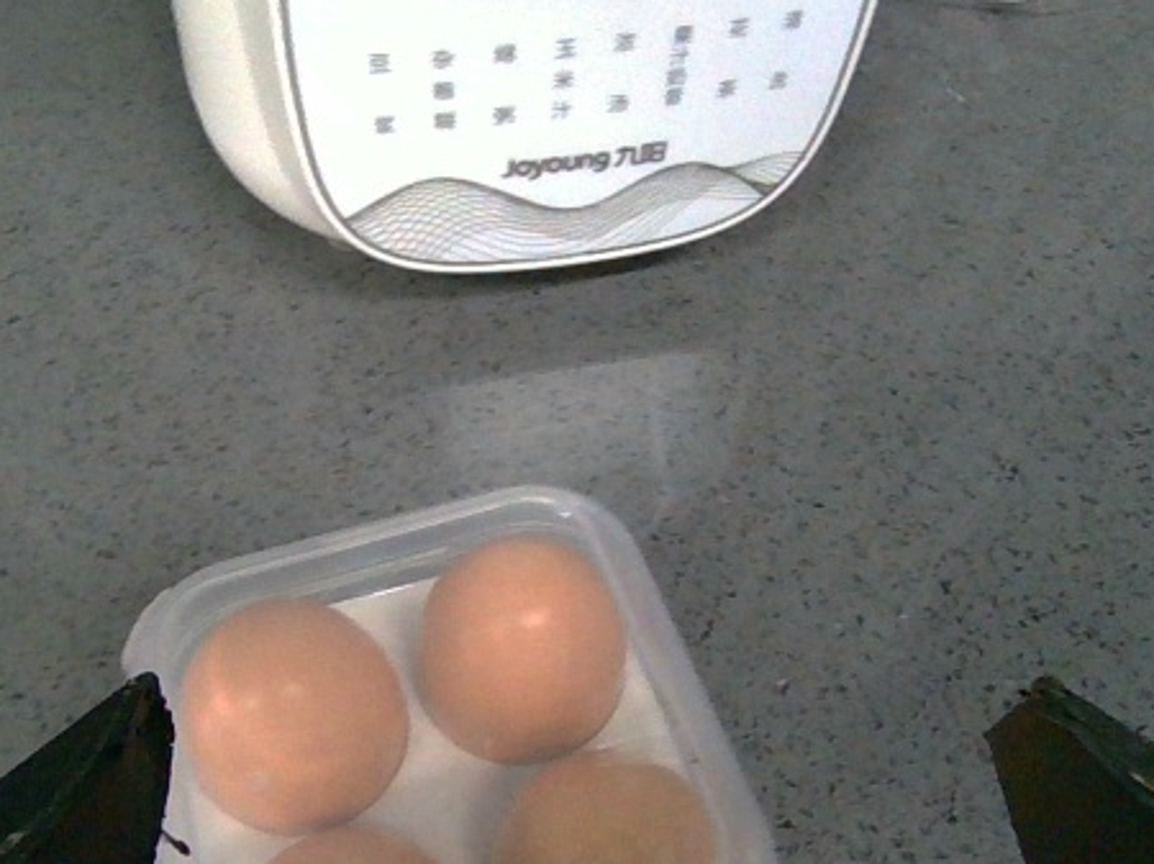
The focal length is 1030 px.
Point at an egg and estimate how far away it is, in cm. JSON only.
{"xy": [293, 701], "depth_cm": 17.3}
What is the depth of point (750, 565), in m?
0.265
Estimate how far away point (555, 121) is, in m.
0.264
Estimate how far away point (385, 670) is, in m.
0.190
